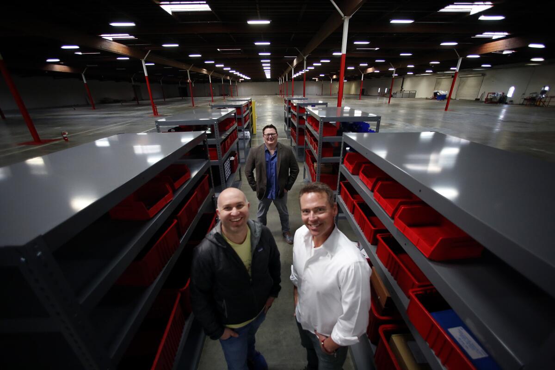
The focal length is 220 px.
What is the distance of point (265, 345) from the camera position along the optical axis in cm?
240

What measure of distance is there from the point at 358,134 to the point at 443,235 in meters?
1.61

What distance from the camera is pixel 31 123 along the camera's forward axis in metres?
9.14

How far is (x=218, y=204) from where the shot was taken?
157cm

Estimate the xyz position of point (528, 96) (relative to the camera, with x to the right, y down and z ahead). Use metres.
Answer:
(25.36, -8.90, 22.44)

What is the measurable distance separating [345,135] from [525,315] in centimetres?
222

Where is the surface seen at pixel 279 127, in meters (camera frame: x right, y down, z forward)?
(0.10, -3.36, 13.07)

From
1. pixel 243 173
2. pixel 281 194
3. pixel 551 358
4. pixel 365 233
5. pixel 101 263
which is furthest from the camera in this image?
pixel 243 173

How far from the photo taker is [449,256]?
134cm

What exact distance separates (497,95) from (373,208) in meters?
33.7

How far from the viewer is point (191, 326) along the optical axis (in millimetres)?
2305

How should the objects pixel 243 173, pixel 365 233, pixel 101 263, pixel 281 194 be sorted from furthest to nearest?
pixel 243 173, pixel 281 194, pixel 365 233, pixel 101 263

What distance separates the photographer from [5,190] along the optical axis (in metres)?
1.25

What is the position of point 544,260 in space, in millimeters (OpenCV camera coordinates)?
(848, 239, 705)

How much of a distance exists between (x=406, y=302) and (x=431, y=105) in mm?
28529

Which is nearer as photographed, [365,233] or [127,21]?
[365,233]

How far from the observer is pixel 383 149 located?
2.11 meters

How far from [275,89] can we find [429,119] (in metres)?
41.9

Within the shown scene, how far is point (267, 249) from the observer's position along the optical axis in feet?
5.72

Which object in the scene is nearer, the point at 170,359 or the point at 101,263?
the point at 101,263

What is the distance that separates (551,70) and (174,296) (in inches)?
1316

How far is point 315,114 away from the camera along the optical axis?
4637 millimetres

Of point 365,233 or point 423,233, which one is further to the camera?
point 365,233
